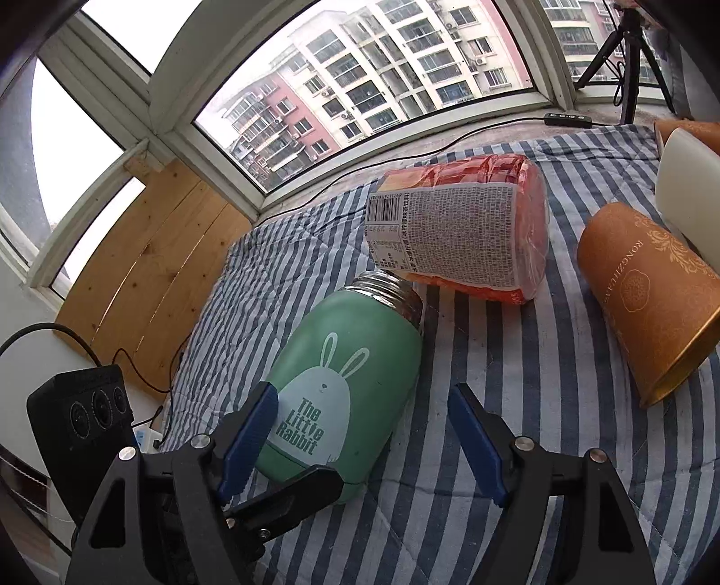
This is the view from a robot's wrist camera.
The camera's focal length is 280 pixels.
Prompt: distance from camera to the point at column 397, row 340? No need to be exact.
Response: 0.14 m

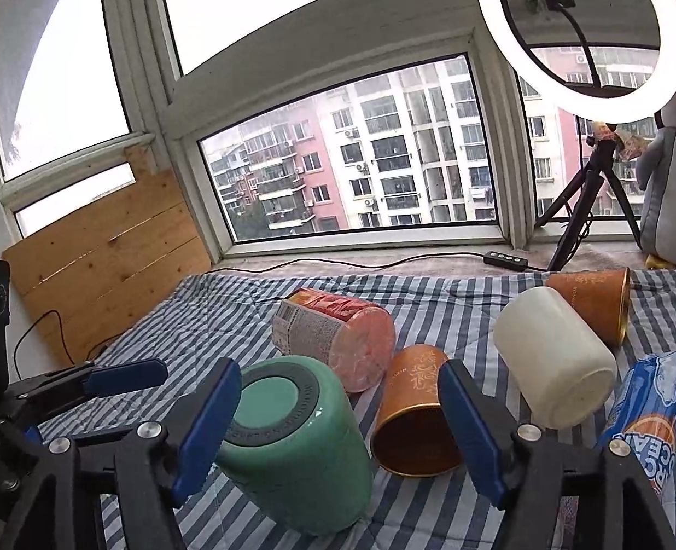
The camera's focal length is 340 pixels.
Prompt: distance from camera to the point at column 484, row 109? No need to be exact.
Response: 0.42 m

